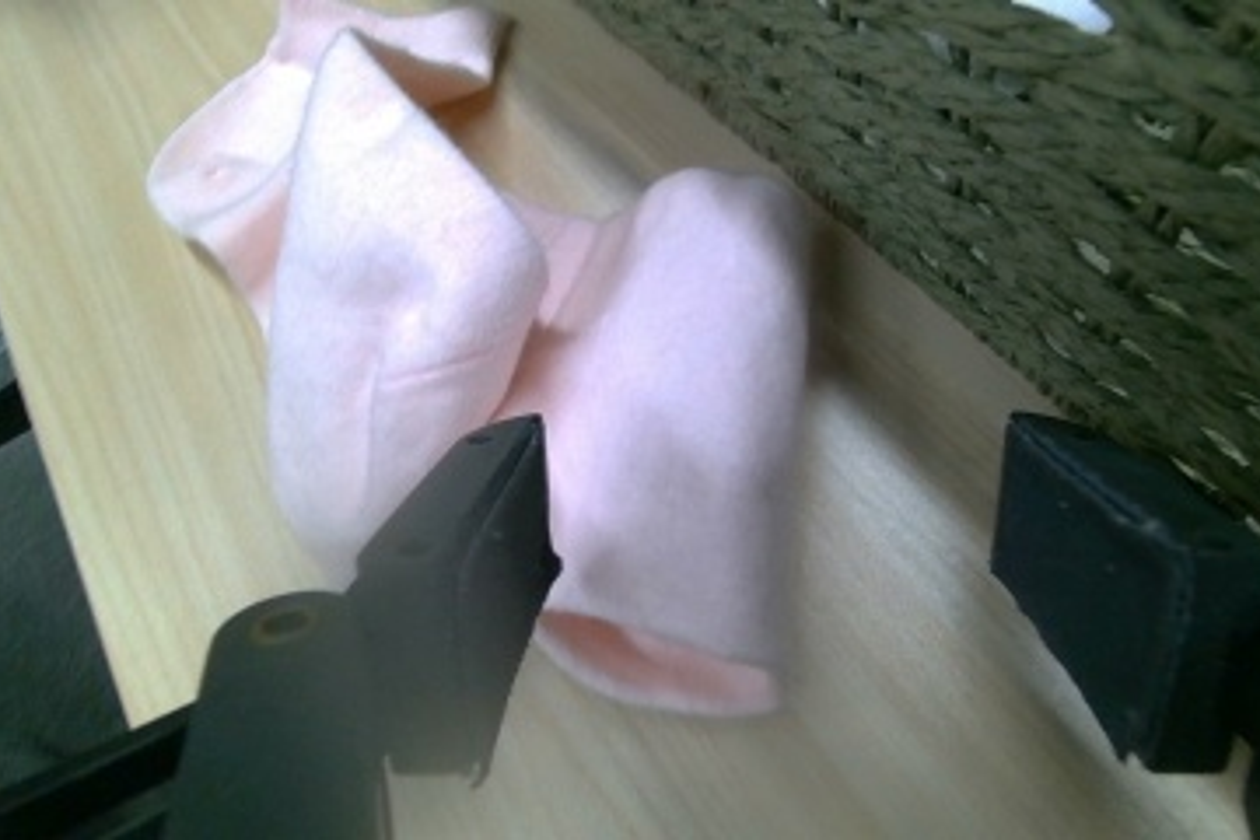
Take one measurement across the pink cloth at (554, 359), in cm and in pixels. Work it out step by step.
Actual size ~ 10.0 cm
Edges: (266, 337), (800, 378)
Size in the image = sqrt((800 - 266)**2 + (378 - 337)**2) = 536 px
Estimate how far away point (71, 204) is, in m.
0.21
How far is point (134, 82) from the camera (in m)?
0.23
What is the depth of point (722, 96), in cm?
15.3
